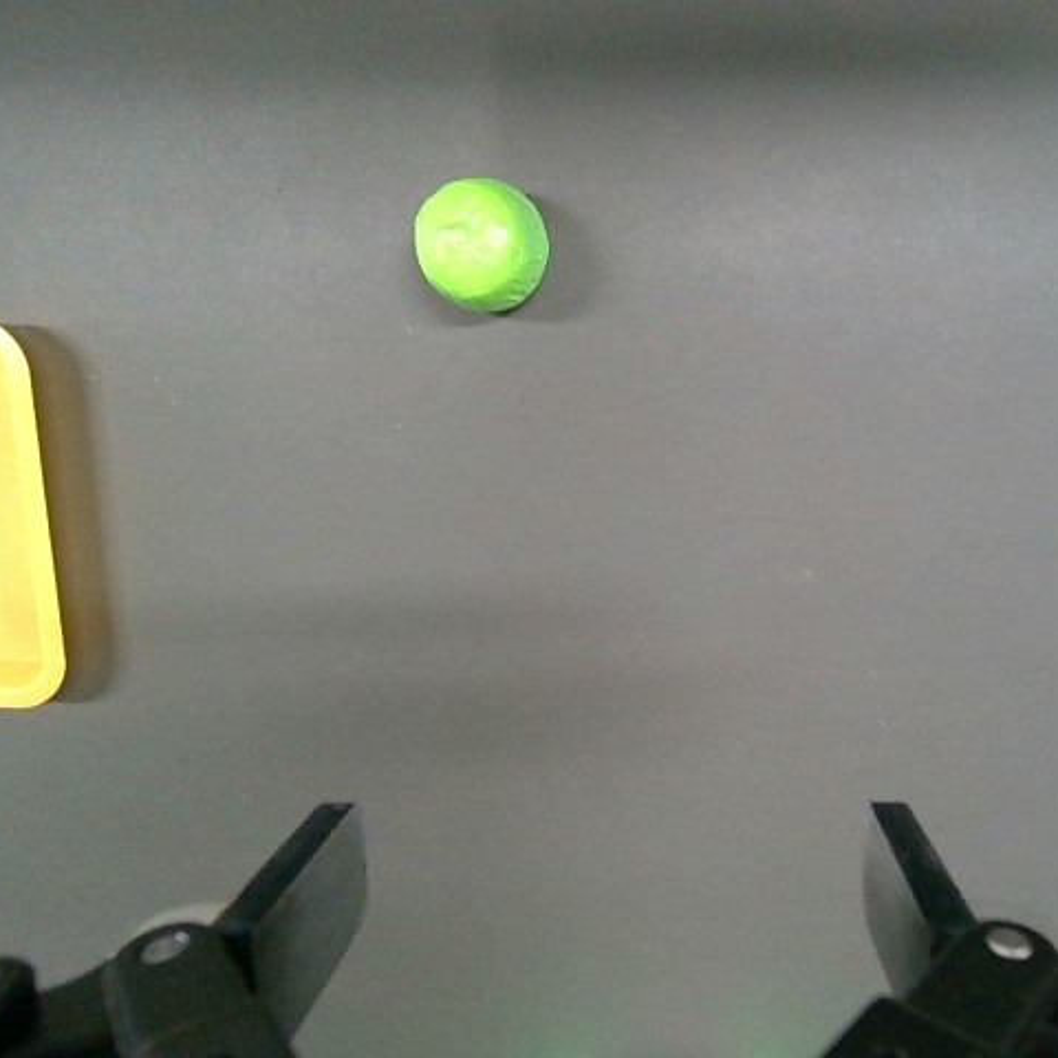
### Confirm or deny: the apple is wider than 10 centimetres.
no

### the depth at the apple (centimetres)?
47.1

